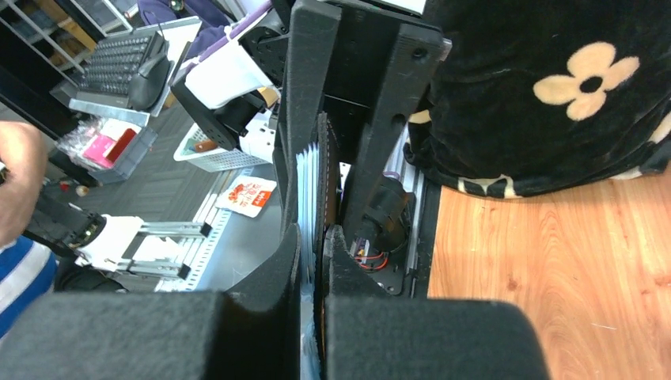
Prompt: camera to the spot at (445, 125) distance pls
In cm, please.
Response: 52.9 centimetres from the camera.

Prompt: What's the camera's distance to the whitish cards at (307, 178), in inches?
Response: Close to 5.6 inches.

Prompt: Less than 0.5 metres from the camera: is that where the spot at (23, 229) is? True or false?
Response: False.

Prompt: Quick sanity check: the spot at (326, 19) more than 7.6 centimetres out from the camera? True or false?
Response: True.

